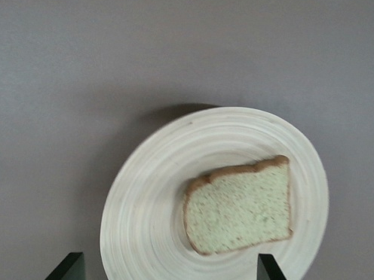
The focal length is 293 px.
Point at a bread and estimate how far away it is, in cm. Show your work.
Location: (239, 206)
Edge pixels: (183, 218), (289, 196)
Apparent span = √((289 − 183)² + (218 − 196)²) = 108 px
Real span ≈ 14.1 cm
Distance = focal length × real span ÷ apparent span = 293 × 14.1 ÷ 108 = 38.3 cm
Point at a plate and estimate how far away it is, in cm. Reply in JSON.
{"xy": [149, 248], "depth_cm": 36.2}
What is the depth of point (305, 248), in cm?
41.7
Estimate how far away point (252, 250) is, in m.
0.412
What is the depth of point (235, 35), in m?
0.357
